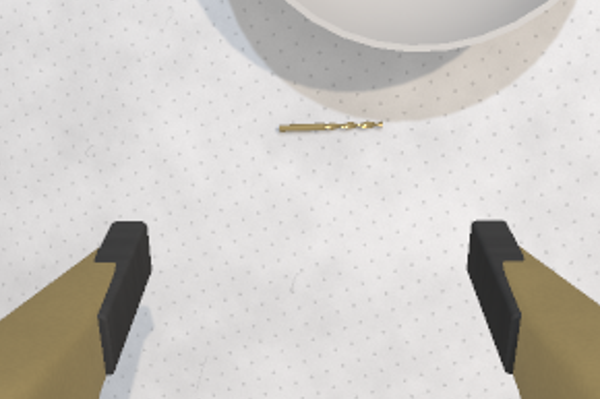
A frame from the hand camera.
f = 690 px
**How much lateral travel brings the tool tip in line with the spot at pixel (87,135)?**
left: 12.3 cm

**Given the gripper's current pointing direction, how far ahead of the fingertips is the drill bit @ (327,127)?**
19.7 cm

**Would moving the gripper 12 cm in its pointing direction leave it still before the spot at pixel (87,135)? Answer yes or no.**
yes

